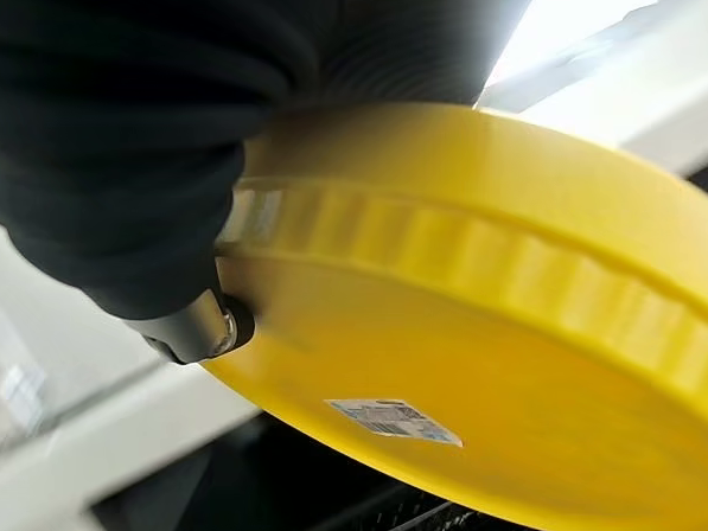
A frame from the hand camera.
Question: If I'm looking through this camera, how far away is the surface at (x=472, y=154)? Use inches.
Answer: 2.6 in

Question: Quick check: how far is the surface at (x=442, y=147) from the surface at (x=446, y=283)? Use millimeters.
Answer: 24 mm

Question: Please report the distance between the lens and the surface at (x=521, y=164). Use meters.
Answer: 0.064 m

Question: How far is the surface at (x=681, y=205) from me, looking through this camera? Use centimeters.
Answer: 6.5 cm

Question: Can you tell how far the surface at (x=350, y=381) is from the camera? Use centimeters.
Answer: 13.2 cm

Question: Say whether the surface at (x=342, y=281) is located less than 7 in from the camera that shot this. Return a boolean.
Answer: true

